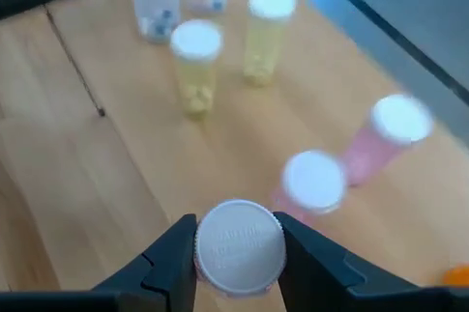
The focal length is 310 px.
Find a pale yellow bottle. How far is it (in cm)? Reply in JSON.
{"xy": [196, 41], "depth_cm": 16.9}
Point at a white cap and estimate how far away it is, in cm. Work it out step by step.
Position in the image: (239, 235)
Edge pixels: (239, 200), (239, 296)
Size in pixels = 296 − 200 = 96 px
True size ≈ 2.7 cm
Distance = focal length × true size ÷ size in pixels = 310 × 2.7 ÷ 96 = 8.7 cm
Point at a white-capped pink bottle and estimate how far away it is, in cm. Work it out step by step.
Position in the image: (398, 125)
Edge pixels: (368, 119), (395, 156)
Size in pixels = √((395 − 368)² + (156 − 119)²) = 46 px
True size ≈ 2.2 cm
Distance = focal length × true size ÷ size in pixels = 310 × 2.2 ÷ 46 = 14.8 cm
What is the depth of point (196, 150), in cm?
20.8
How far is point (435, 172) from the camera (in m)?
0.203
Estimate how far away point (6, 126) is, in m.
0.382
